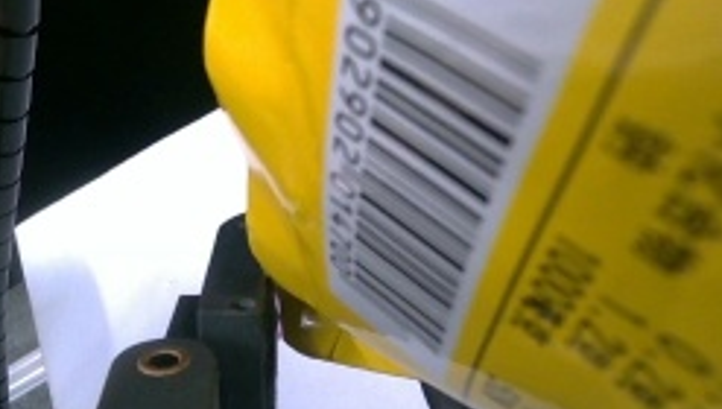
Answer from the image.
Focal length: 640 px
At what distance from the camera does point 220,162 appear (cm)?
Its depth is about 36.0 centimeters.
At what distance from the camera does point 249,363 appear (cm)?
Its depth is about 8.3 centimeters.
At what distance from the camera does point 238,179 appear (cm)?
Its depth is about 34.6 centimeters.
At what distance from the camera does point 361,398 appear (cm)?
Its depth is about 23.8 centimeters.
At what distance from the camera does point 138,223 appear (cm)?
Its depth is about 34.0 centimeters.
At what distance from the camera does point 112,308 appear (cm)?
Its depth is about 30.1 centimeters.
